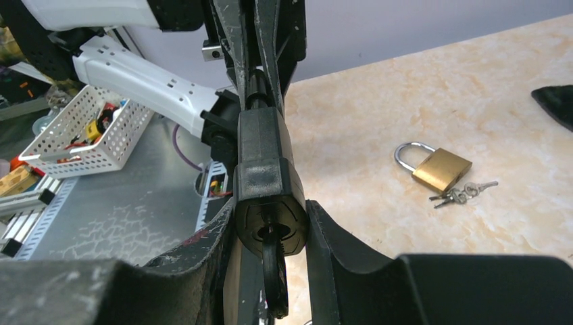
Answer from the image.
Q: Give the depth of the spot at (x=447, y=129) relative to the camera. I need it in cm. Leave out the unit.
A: 47.3
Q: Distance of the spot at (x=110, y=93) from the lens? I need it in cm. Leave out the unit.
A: 80.5
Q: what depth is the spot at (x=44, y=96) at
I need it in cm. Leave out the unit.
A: 249.8
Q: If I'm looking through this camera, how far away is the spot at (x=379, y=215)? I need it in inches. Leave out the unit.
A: 16.0
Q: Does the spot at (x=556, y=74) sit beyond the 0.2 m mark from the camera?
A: Yes
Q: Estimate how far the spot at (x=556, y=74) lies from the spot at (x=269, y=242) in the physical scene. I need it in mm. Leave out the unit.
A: 622
